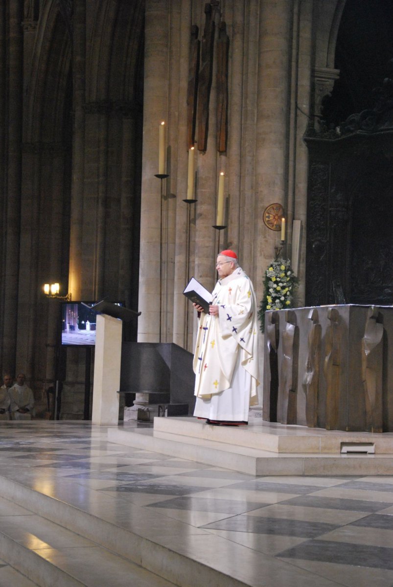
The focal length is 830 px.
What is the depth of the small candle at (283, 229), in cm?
1271.1
